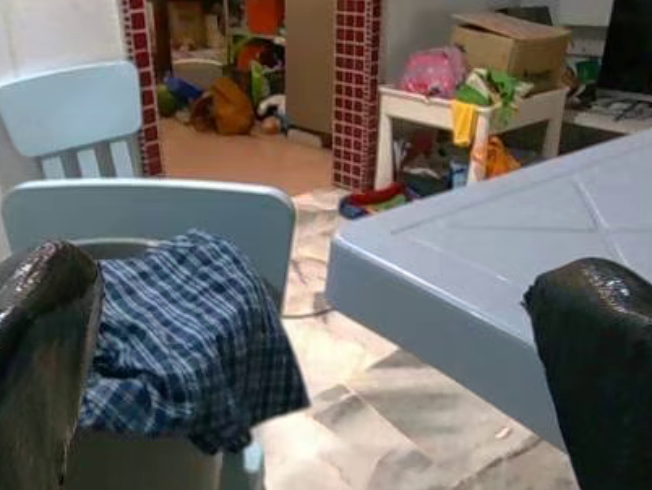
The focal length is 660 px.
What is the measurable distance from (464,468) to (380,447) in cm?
15.3

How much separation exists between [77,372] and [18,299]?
0.057 feet

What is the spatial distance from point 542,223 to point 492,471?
3.069ft

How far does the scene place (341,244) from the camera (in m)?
0.343

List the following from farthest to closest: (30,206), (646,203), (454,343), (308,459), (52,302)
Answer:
1. (308,459)
2. (30,206)
3. (646,203)
4. (454,343)
5. (52,302)

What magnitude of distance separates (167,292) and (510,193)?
1.014ft

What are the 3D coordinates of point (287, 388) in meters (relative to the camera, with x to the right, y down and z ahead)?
(-0.036, 0.131, 0.598)

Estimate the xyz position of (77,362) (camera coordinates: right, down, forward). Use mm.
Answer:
(-34, 16, 86)

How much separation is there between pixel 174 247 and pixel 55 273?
0.570 metres

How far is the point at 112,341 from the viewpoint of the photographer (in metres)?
0.505

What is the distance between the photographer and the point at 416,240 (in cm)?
34.8

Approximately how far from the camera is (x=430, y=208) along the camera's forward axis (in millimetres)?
386

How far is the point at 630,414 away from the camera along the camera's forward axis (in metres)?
0.081

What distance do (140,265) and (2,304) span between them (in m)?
0.565

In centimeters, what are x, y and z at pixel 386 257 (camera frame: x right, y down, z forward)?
(2.9, 0.6, 32.9)

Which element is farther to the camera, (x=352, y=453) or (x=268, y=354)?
(x=352, y=453)

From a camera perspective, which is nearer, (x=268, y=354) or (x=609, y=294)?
(x=609, y=294)

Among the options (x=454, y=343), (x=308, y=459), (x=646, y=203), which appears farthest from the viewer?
(x=308, y=459)

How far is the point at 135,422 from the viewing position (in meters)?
0.458

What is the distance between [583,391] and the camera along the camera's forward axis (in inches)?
3.62

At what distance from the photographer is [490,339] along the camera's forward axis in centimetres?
28.2

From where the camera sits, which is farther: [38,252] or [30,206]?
[30,206]

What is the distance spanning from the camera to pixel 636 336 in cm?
8.1
